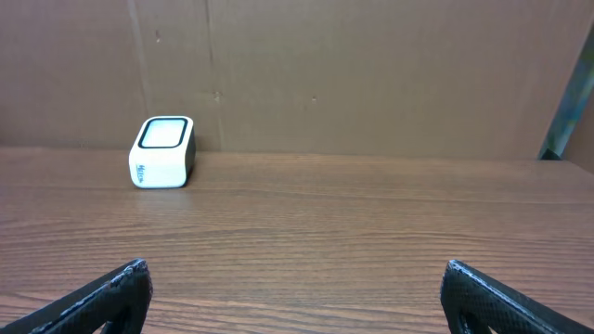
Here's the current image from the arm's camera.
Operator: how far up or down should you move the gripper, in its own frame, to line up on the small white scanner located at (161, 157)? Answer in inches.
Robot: Move 4.6 in down.
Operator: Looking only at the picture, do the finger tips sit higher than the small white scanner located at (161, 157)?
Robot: No.
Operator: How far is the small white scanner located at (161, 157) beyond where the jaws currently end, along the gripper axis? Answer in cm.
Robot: I'd say 37.1 cm.
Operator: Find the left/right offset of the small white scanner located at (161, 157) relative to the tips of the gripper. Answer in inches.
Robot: My estimate is 8.5 in left.
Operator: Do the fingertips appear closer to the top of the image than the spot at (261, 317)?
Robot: Yes.
